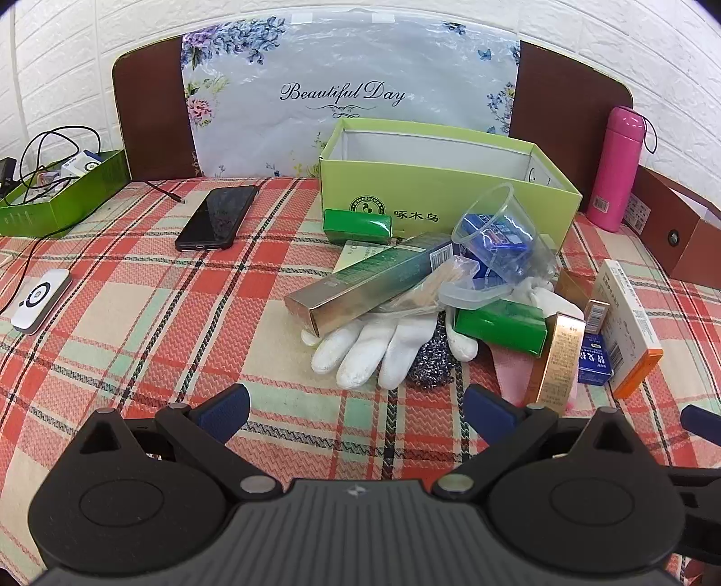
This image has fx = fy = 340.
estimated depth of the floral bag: 39.2 centimetres.
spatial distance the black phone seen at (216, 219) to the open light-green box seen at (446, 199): 26.7 centimetres.
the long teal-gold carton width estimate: 3.5 centimetres.
